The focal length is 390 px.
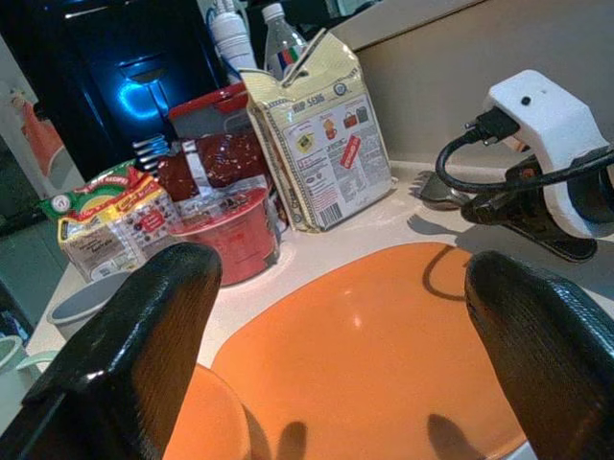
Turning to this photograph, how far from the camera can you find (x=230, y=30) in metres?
0.645

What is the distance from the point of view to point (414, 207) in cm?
49.4

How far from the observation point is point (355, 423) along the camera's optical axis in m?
0.226

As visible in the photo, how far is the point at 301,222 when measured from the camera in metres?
0.539

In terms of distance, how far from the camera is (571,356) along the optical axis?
0.063 metres

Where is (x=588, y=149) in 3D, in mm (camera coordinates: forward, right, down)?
(236, 169, -48)

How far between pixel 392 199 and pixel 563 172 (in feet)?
1.058

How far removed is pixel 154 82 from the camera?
2.039 feet

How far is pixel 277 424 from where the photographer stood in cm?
24.2

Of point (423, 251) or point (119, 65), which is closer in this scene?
point (423, 251)

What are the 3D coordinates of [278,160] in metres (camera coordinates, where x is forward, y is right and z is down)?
(0.498, -0.041, -0.087)

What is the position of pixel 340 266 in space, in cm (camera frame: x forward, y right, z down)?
(39.0, 2.9, 3.8)

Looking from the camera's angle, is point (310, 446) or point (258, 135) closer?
point (310, 446)

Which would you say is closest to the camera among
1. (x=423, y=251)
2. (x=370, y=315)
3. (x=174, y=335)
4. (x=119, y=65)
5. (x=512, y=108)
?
(x=174, y=335)

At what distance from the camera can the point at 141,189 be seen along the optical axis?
52.4 cm

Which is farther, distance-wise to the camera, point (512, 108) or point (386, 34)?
point (386, 34)

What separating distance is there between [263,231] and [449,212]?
218 millimetres

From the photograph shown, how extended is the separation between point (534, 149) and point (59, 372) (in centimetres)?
26.7

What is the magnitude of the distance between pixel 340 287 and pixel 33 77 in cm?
53.8

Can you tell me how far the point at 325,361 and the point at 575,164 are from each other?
207 millimetres

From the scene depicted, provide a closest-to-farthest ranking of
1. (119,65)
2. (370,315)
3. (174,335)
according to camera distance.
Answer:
1. (174,335)
2. (370,315)
3. (119,65)

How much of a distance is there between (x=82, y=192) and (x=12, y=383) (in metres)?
0.338

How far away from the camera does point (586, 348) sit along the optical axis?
2.44 inches
